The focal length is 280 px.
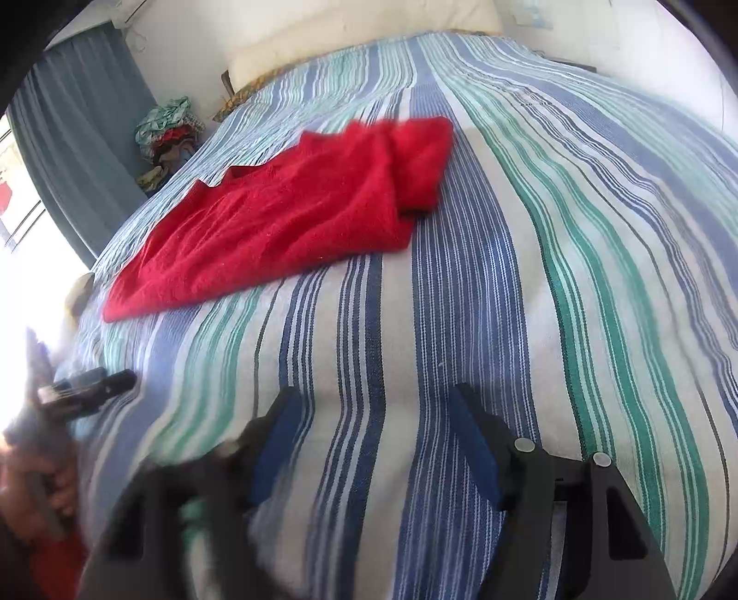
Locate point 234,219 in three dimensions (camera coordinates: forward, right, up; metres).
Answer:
(0.201, -0.115, 0.080)

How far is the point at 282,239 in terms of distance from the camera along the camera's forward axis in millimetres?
163

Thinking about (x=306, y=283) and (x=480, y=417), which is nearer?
(x=480, y=417)

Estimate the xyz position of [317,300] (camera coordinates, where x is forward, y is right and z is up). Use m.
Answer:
(0.132, -0.027, 0.009)

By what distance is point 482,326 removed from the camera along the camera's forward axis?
3.89 inches

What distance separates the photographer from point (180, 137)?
1454 mm

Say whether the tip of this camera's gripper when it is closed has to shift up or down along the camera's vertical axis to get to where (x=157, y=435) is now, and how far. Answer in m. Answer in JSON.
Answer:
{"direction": "down", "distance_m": 0.029}

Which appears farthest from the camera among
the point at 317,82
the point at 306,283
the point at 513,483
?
the point at 317,82

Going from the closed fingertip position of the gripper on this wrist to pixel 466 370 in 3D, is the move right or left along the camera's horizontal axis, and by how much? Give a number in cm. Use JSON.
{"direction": "right", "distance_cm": 3.0}

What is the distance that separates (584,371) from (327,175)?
0.21 metres

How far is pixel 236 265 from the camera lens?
0.17m

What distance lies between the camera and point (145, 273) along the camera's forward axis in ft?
0.76

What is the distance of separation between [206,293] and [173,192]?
767 mm

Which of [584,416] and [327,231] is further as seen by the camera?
[327,231]

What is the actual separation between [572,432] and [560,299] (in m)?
0.05

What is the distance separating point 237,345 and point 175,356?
5.7 centimetres

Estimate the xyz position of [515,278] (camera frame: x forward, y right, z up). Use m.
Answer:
(0.106, 0.058, 0.016)

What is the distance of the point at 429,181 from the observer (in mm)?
157

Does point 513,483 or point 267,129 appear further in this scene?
point 267,129

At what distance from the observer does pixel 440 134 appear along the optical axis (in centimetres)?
19.4

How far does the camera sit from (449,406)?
90 millimetres

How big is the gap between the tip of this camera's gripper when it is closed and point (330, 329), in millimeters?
39

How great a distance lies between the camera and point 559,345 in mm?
85

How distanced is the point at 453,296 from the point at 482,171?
0.365 feet

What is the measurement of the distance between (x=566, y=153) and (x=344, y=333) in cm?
21.7

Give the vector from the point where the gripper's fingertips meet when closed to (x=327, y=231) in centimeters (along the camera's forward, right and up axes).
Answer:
(2.2, -2.7, 8.4)

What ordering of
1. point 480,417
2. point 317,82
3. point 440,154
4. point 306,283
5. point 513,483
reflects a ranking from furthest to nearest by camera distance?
point 317,82 > point 440,154 > point 306,283 > point 480,417 > point 513,483
